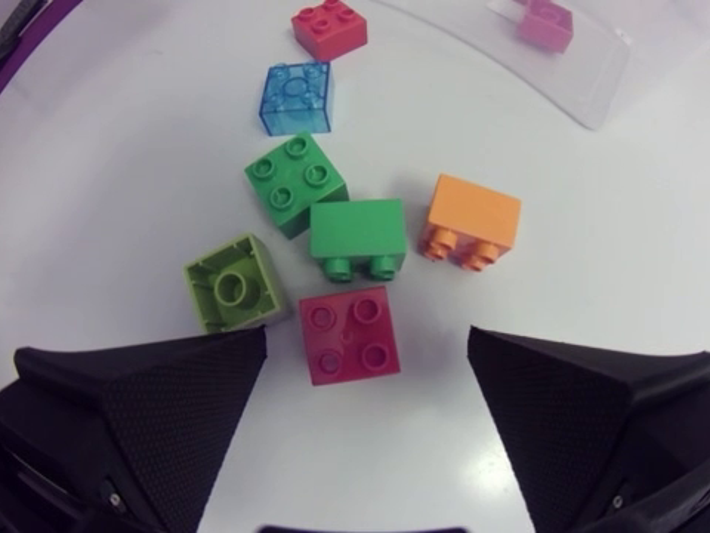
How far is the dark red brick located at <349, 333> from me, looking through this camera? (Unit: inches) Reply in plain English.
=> 4.5 in, roughly.
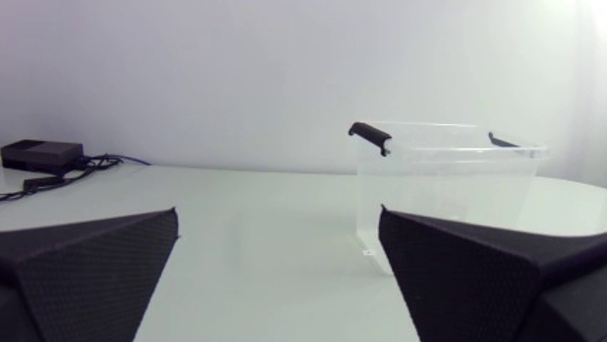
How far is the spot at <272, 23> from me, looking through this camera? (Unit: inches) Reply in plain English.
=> 27.4 in, roughly.
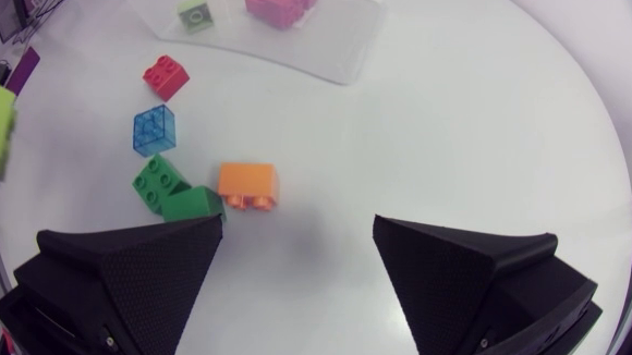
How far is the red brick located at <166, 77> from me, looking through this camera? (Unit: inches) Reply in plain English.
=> 6.6 in, roughly.
